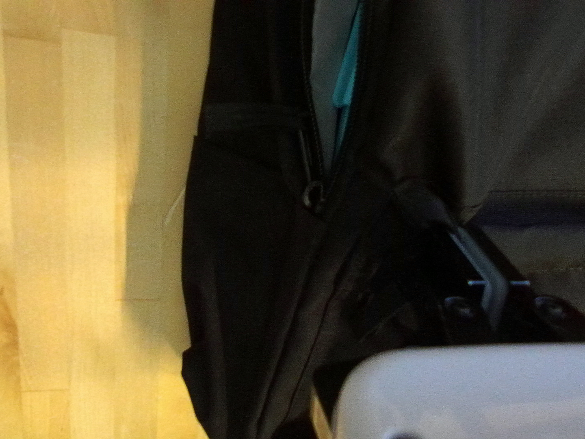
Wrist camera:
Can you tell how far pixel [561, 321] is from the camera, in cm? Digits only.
10.9
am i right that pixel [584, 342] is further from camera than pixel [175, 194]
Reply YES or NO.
NO
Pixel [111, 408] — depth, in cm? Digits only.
28.7
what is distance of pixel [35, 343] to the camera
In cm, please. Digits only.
26.5
